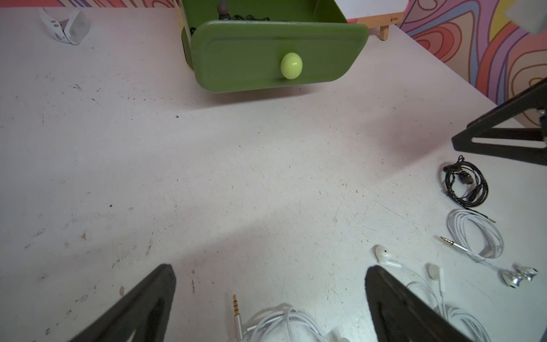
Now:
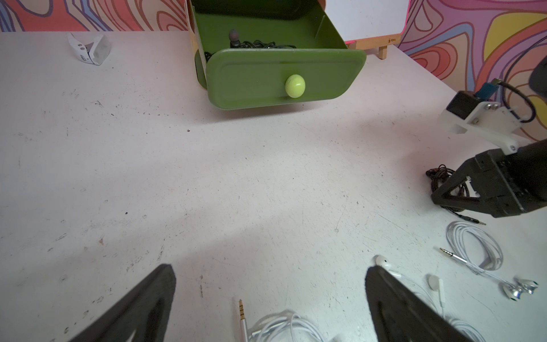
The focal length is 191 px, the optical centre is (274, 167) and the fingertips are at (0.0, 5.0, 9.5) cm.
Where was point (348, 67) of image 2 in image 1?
[349, 45]
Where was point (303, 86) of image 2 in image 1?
[300, 66]
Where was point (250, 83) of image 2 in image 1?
[242, 62]
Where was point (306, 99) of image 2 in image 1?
[303, 80]
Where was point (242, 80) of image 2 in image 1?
[232, 58]
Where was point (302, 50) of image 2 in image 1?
[298, 24]
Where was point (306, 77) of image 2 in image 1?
[304, 56]
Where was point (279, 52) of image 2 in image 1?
[273, 25]
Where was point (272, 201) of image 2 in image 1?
[267, 191]
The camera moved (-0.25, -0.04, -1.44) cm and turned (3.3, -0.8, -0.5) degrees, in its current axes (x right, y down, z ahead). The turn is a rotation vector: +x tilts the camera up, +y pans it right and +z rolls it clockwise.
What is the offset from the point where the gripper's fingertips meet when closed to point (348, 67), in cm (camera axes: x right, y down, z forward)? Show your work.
Same point in image 1: (349, 45)
Lens distortion: small
Without the rotation = (349, 45) rotated by (-3.3, 0.8, 0.5) degrees = (350, 60)
Shift in y = 60 − 67 = -7 px, too small to triangulate
Depth by eye ≈ 24.0 cm
Right of the camera ≈ 9.3 cm
Down from the camera ≈ -11.8 cm
From the fingertips = (right, down, depth) − fingertips = (9.3, -11.8, 24.0) − (0.0, 5.0, 9.5) = (9.3, -16.8, 14.5) cm
Between the fingers? no
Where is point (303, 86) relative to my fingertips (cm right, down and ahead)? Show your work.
Same point in image 1: (300, 66)
Lens distortion: small
Without the rotation = (300, 66) rotated by (-3.3, 0.8, 0.5) degrees = (303, 80)
Shift in y = 80 − 86 = -6 px, too small to triangulate
Depth by eye ≈ 22.3 cm
Right of the camera ≈ 3.4 cm
Down from the camera ≈ -8.9 cm
From the fingertips = (right, down, depth) − fingertips = (3.4, -8.9, 22.3) − (0.0, 5.0, 9.5) = (3.4, -13.9, 12.8) cm
Between the fingers? no
